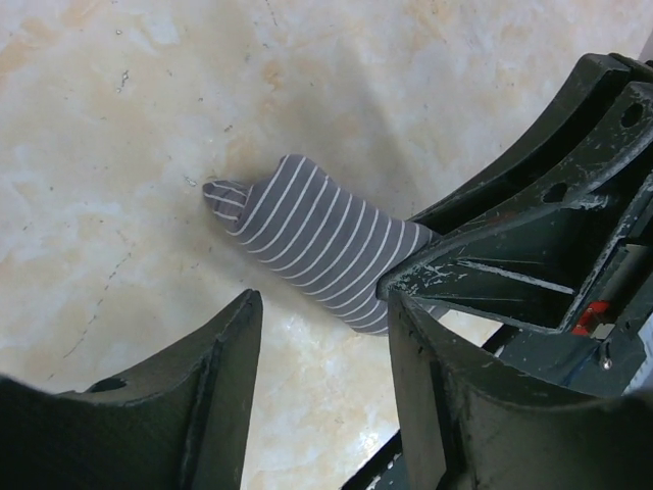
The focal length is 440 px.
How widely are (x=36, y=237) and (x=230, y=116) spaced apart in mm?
100

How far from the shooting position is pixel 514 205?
168 mm

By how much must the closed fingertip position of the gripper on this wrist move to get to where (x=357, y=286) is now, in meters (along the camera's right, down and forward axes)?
(0.014, -0.002, 0.038)

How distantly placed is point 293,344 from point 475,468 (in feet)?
0.556

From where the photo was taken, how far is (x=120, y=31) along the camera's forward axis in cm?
19.3

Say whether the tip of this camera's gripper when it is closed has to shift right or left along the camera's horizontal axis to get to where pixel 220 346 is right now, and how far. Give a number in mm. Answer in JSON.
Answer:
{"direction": "left", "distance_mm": 22}

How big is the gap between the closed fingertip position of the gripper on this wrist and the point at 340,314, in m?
0.057

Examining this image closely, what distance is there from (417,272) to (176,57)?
0.486 ft

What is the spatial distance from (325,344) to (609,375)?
0.264 m

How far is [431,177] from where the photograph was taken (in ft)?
0.916

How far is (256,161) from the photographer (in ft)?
0.727

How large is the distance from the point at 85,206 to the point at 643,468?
7.76 inches

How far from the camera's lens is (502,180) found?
0.185 m

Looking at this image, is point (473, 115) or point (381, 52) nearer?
point (381, 52)

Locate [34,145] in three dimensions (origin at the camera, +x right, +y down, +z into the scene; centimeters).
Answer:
(-11.7, -4.0, 17.5)

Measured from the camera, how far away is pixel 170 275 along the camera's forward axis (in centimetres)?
19.8

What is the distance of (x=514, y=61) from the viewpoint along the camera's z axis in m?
0.327

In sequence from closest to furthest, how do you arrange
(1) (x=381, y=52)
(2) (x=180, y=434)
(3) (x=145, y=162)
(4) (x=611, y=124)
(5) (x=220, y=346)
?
(2) (x=180, y=434), (5) (x=220, y=346), (4) (x=611, y=124), (3) (x=145, y=162), (1) (x=381, y=52)

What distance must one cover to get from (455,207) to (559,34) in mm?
263

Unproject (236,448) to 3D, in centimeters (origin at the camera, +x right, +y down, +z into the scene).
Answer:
(-2.2, 5.0, 10.7)

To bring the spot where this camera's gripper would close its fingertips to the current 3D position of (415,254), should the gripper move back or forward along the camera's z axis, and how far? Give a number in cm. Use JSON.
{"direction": "forward", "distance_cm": 3.4}

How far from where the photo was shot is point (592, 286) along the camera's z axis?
0.171 m

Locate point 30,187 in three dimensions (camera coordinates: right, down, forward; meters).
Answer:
(-0.118, -0.023, 0.173)

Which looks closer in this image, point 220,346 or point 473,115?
point 220,346

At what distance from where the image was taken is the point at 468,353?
0.304 feet

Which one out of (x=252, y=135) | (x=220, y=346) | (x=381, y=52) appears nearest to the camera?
(x=220, y=346)
